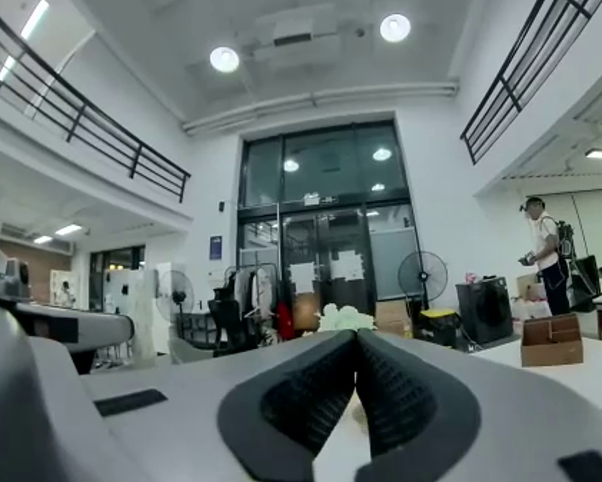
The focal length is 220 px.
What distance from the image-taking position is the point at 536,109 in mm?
1409

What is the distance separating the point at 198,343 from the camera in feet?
14.61

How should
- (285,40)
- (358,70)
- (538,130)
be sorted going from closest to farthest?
1. (538,130)
2. (285,40)
3. (358,70)

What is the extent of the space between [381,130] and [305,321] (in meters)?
4.83

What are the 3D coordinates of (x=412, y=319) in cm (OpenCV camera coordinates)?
(206.4, 156.0, 369.5)

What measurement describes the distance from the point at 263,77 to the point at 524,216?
22.970 ft

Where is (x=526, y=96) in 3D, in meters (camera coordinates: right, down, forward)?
(3.117, -2.122, 1.650)

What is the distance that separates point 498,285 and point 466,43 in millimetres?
4922

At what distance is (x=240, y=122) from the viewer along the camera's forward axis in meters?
5.16

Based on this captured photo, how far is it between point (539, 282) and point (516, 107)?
11.493ft

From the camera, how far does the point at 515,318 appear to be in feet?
7.42

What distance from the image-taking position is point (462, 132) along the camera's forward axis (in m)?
3.66

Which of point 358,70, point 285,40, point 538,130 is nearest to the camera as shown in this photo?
point 538,130

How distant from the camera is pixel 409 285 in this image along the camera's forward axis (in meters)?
3.79

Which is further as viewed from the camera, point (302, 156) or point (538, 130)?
point (302, 156)

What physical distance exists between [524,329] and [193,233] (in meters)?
5.79

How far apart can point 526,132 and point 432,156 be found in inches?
89.87

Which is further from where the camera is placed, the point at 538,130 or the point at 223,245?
the point at 223,245

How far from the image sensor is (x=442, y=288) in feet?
10.83

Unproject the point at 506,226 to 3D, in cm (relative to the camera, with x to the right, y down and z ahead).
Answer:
(423.1, -24.5, 324.4)

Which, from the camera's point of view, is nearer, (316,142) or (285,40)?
(285,40)

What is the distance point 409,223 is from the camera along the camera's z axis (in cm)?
415.0

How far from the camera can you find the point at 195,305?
190.39 inches
